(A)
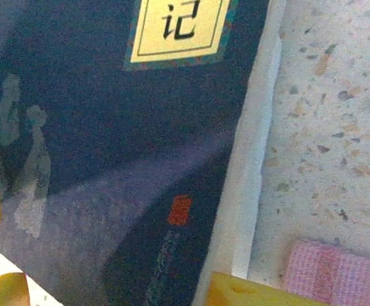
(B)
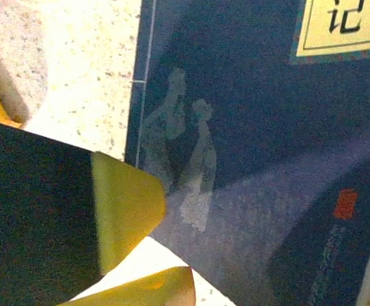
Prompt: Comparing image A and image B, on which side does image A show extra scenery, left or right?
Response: right

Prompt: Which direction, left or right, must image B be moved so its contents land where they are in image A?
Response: left

